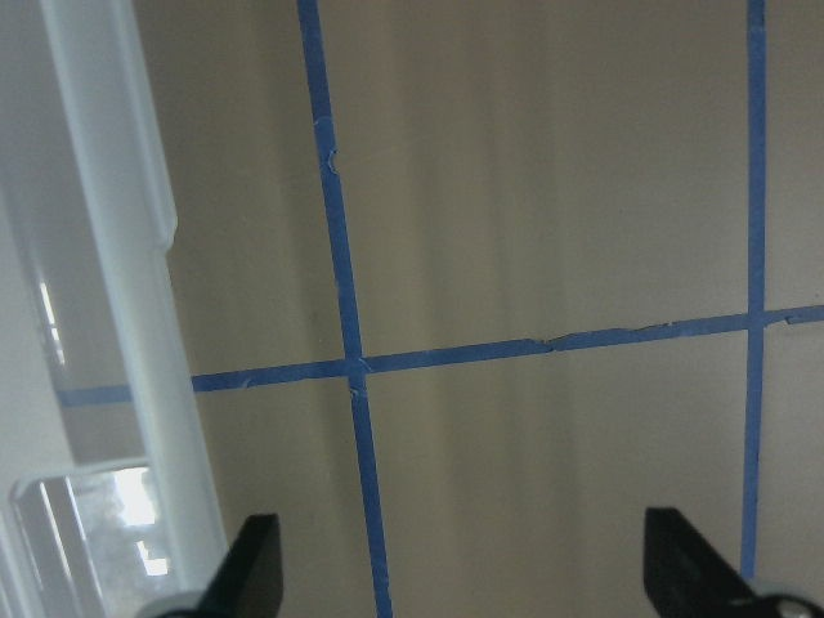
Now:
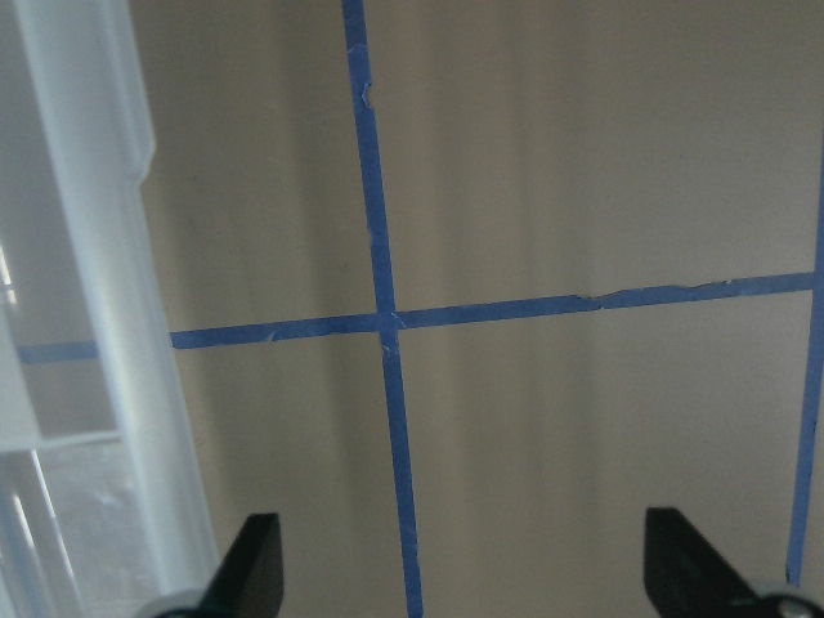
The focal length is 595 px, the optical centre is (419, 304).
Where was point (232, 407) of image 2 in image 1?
[210, 450]
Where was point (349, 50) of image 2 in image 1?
[315, 122]
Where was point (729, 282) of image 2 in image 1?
[670, 324]
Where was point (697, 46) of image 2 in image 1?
[630, 114]
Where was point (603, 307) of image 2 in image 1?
[555, 349]
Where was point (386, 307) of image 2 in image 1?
[354, 353]
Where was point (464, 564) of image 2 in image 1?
[433, 595]
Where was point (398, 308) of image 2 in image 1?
[365, 354]
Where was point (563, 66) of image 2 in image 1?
[510, 133]
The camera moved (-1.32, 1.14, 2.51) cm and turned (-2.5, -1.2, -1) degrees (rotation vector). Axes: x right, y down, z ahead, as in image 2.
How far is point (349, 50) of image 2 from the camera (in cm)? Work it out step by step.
Match in image 1: (315, 122)
Lens distortion: small
Without the rotation = (315, 122) rotated by (2.5, 1.2, 1) degrees = (330, 92)
Parallax in y = 92 - 50 = 42 px
Pixels from centre = 92 - 304 = -212 px
Depth = (focal length * move down - pixels from centre * move ahead) / parallax = (595 * 1.14 - (-212) * 2.51) / 42 = (678.3 - (-532.12)) / 42 = 1210.42 / 42 = 28.8 cm
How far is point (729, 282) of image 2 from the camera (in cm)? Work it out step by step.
Match in image 1: (670, 324)
Lens distortion: small
Without the rotation = (670, 324) rotated by (2.5, 1.2, 1) degrees = (684, 303)
Parallax in x = 684 - 729 = -45 px
Pixels from centre = 684 - 419 = 265 px
Depth = (focal length * move right - pixels from centre * move ahead) / parallax = (595 * (-1.32) - 265 * 2.51) / (-45) = (-785.4 - 665.15) / (-45) = -1450.55 / (-45) = 32.2 cm
